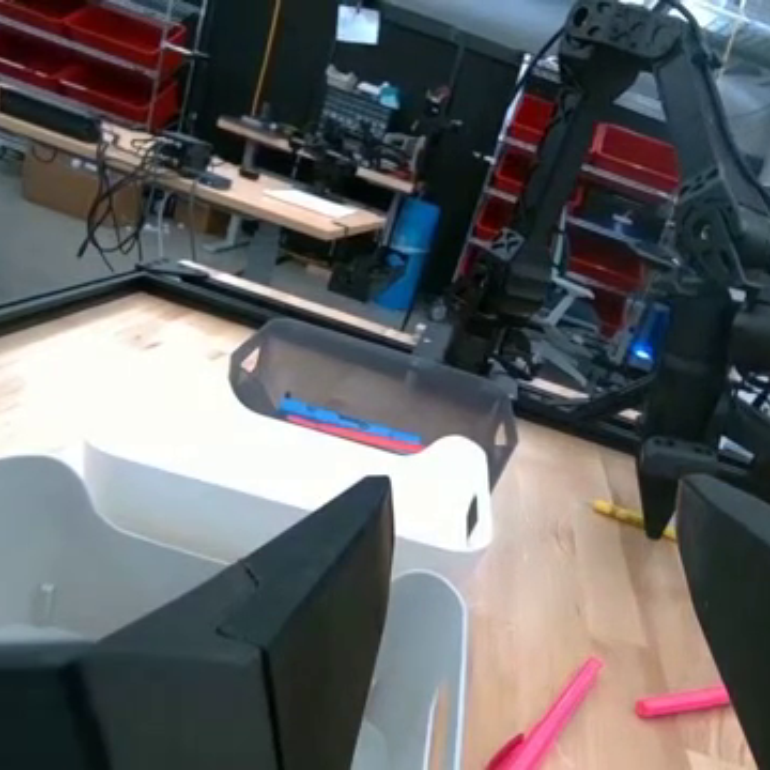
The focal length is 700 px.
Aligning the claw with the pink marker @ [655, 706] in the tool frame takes 86 millimeters to the right and 236 millimeters down.
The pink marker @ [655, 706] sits 379 millimeters from the camera.
